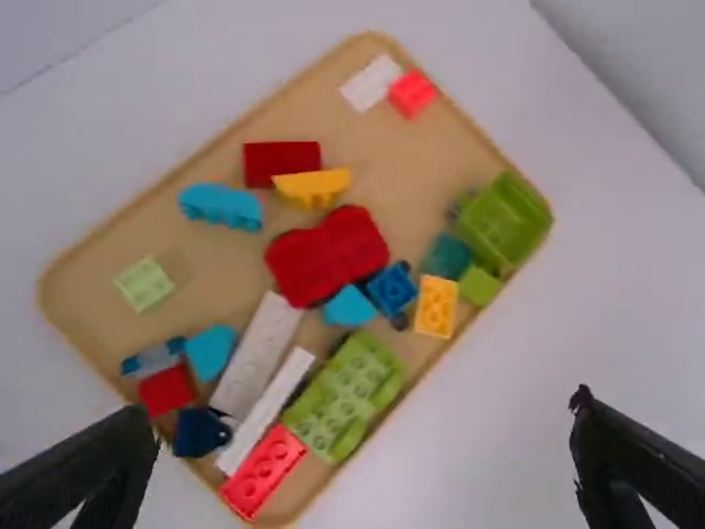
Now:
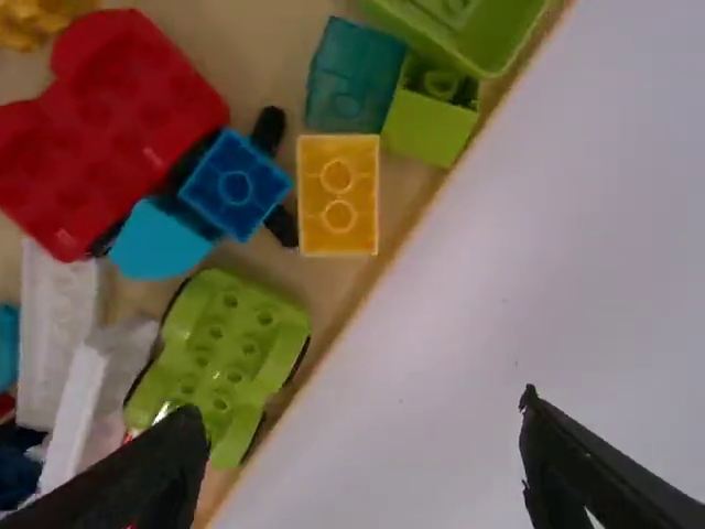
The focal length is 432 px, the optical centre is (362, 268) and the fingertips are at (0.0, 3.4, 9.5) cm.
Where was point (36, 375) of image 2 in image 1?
[237, 374]
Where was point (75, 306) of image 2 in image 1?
[277, 336]
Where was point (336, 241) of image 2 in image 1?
[431, 328]
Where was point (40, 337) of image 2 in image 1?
[248, 351]
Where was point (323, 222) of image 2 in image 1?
[426, 318]
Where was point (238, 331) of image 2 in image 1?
[370, 367]
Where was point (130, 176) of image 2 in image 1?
[344, 273]
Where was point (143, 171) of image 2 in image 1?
[351, 272]
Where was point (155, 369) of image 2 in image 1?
[315, 383]
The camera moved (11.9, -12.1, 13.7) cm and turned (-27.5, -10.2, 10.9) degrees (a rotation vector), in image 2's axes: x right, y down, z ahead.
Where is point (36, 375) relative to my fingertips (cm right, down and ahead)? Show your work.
In image 1: (237, 374)
Lens distortion: small
With the camera's turn undone = (237, 374) rotated by (27.5, 10.2, -10.9) degrees = (320, 177)
Shift in x = 320 - 36 = 284 px
Pixels from centre = 320 - 362 = -42 px
Depth = (focal length * move right - pixels from centre * move ahead) / shift = (432 * 11.9 - (-42) * 13.7) / 284 = (5140.8 - (-575.4)) / 284 = 5716.2 / 284 = 20.1 cm
Right of the camera: about -15.4 cm
Down from the camera: about 5.0 cm
Offset = (right, down, depth) - fingertips = (-15.4, 5.0, 20.1) - (0.0, 3.4, 9.5) = (-15.4, 1.6, 10.6) cm
Would the fingertips close on that exact spot? no
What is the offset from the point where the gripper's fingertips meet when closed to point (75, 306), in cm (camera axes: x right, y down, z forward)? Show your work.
In image 1: (277, 336)
Lens distortion: small
With the camera's turn undone = (277, 336) rotated by (27.5, 10.2, -10.9) degrees = (349, 132)
Shift in x = 349 - 75 = 274 px
Pixels from centre = 349 - 362 = -13 px
Depth = (focal length * move right - pixels from centre * move ahead) / shift = (432 * 11.9 - (-13) * 13.7) / 274 = (5140.8 - (-178.1)) / 274 = 5318.9 / 274 = 19.4 cm
Right of the camera: about -13.1 cm
Down from the camera: about 1.7 cm
Offset = (right, down, depth) - fingertips = (-13.1, 1.7, 19.4) - (0.0, 3.4, 9.5) = (-13.1, -1.7, 9.9) cm
Would the fingertips close on that exact spot? no
